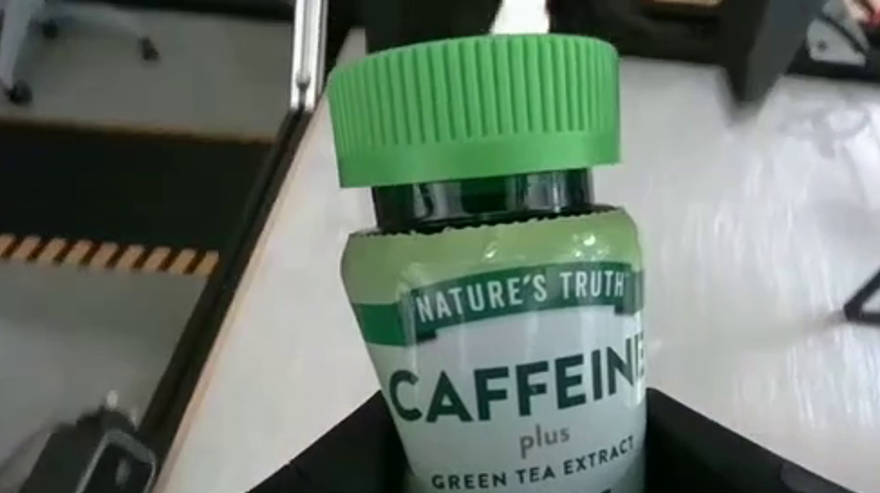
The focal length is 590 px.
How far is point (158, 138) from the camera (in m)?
1.78
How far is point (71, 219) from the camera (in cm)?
158.3
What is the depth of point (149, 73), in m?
1.97
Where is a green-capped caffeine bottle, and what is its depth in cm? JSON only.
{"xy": [503, 344], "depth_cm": 7.7}
